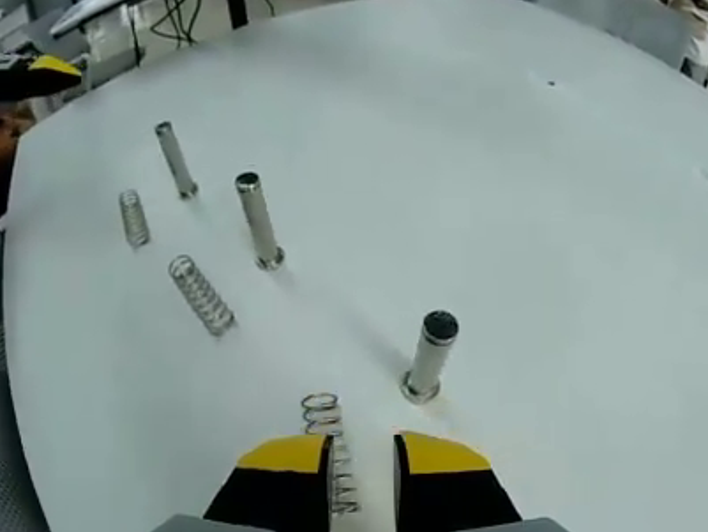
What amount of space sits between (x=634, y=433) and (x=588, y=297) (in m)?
0.083

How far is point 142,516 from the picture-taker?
0.118 meters

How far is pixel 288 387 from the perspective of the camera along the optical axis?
0.526 feet

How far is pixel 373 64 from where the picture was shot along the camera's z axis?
0.393m

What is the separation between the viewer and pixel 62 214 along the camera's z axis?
9.89 inches

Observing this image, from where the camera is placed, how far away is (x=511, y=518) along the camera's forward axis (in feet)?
0.196

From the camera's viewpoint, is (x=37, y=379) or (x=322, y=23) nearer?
(x=37, y=379)

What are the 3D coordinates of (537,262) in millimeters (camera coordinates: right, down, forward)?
(107, -2, 201)

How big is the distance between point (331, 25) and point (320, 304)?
0.525 m

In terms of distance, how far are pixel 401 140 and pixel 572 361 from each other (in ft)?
0.665

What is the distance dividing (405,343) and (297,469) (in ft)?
0.325

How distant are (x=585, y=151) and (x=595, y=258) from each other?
0.138m

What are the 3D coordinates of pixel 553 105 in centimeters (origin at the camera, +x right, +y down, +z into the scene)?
(21.5, -17.5, 33.7)

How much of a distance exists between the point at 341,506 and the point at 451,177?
0.213 m

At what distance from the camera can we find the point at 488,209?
0.752ft

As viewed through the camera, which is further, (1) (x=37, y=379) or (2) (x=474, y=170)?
(2) (x=474, y=170)

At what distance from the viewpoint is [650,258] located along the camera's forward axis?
0.201 meters

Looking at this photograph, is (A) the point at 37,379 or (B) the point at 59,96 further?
(B) the point at 59,96

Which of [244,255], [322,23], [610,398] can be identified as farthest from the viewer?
[322,23]

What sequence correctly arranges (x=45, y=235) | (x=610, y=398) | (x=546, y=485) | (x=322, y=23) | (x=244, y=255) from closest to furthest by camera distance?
(x=546, y=485)
(x=610, y=398)
(x=244, y=255)
(x=45, y=235)
(x=322, y=23)

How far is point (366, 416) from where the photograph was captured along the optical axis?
0.151 meters

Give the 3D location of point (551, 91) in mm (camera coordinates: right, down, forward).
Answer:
(233, -207, 363)

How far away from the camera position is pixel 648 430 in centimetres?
13.1
